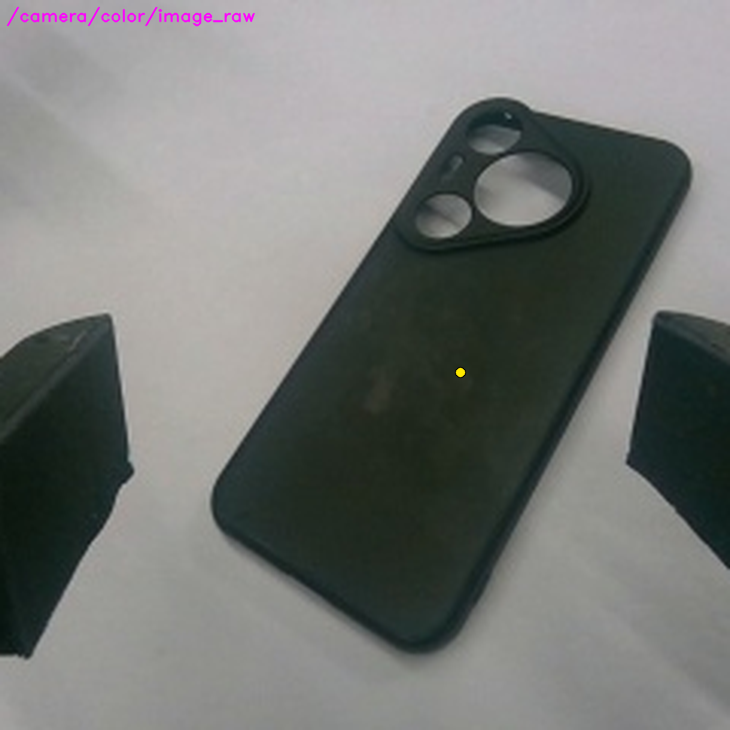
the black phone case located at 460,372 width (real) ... 7.5 centimetres
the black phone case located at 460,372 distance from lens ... 17.8 centimetres
